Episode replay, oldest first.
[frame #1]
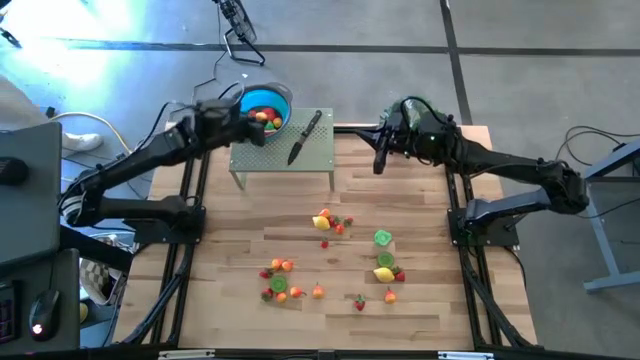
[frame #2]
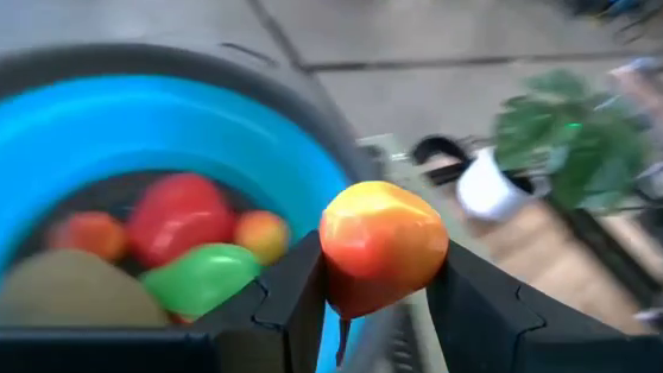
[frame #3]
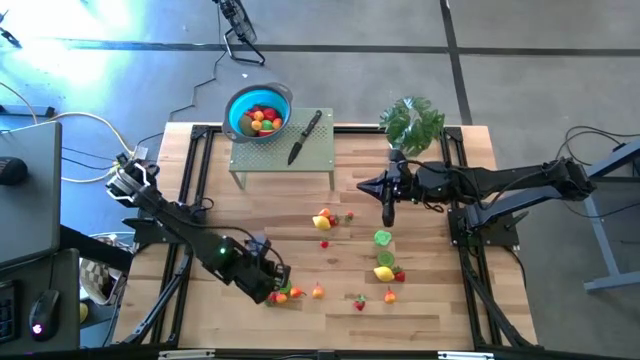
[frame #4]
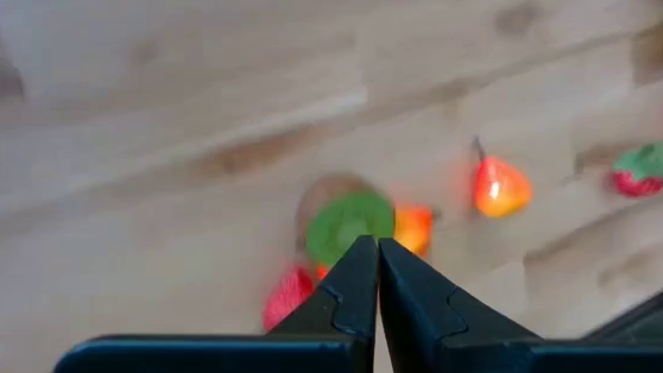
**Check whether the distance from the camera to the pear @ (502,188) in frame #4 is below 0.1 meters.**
no

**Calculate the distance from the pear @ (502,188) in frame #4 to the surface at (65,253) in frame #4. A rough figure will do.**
0.2 meters

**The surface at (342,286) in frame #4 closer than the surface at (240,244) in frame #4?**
yes

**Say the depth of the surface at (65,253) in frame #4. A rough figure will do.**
0.2 meters

